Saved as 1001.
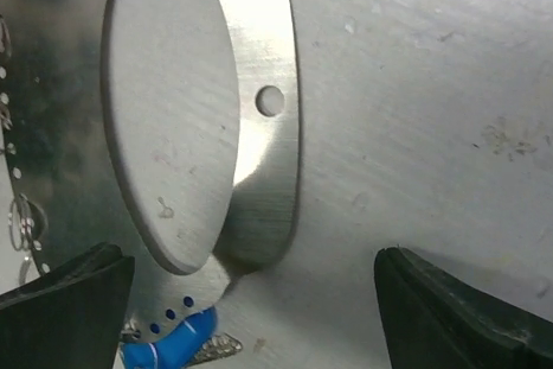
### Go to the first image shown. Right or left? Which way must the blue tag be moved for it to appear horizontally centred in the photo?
right

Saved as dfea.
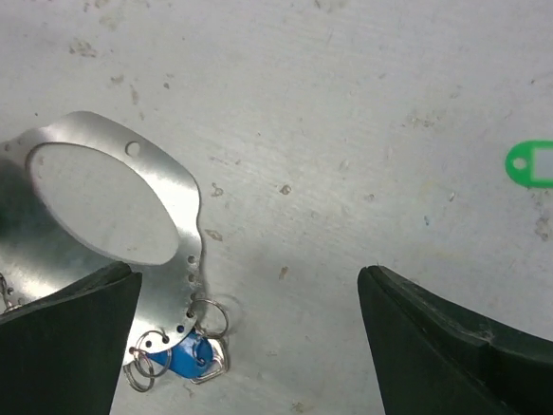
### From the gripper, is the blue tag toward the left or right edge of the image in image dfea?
left

